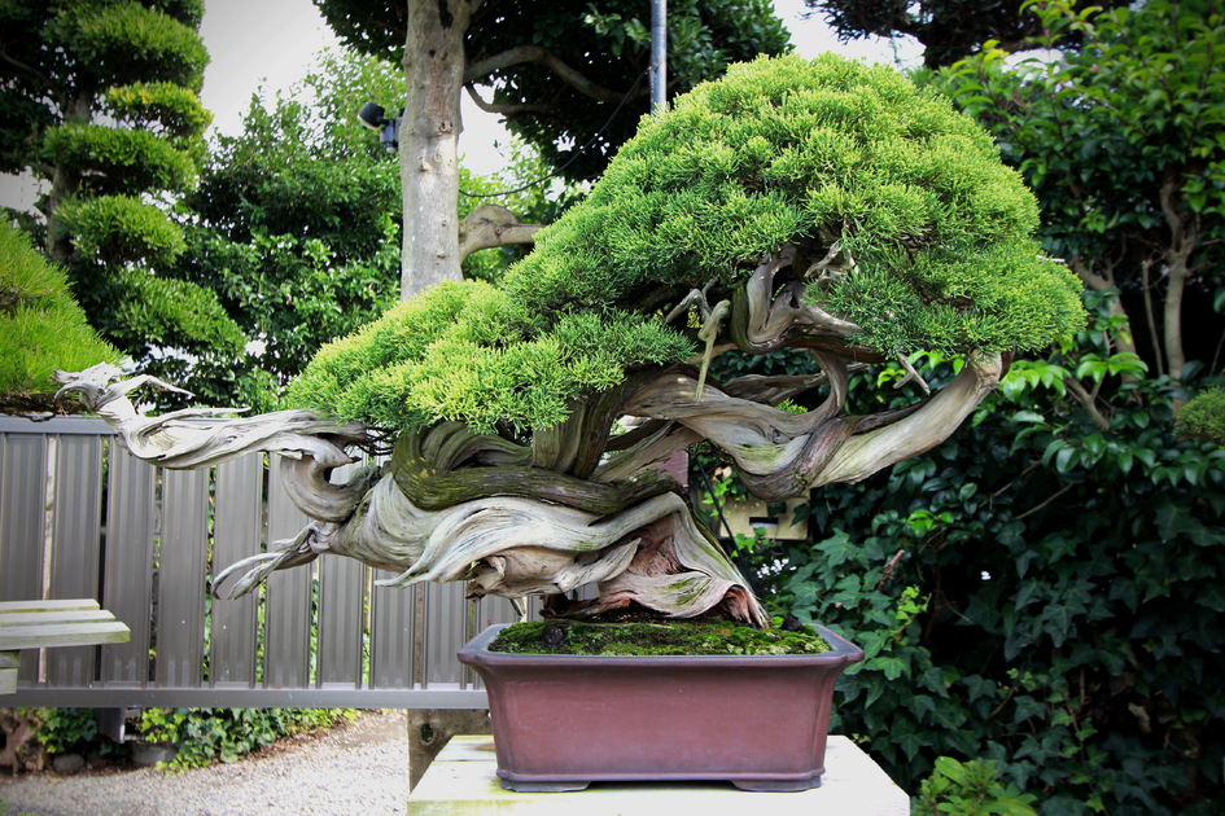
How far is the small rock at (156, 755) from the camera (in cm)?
302.0
